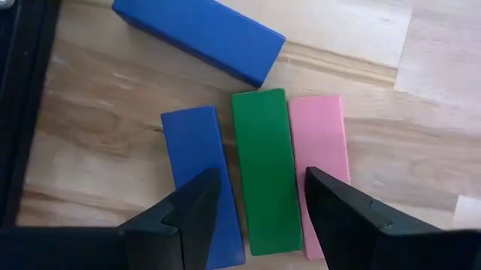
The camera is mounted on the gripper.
Compute the distance between the fingertips and the green block located at (259,107). (Unit: inches)
Answer:
about 1.3 inches
What is the forward (approach-axis) distance from the jaw tips to the small pink block located at (314,111) in inches?
Answer:
about 0.4 inches
Would the blue block located at (203,27) remain out ahead of the end effector after it moves 2 inches forward? Answer yes or no.
Answer:
no
How should I move, left or right, to get my gripper in line with the small pink block located at (314,111)?
Answer:
right
Would a move to the left bring the gripper in line with the blue block located at (203,27)? Answer yes or no.
Answer:
yes
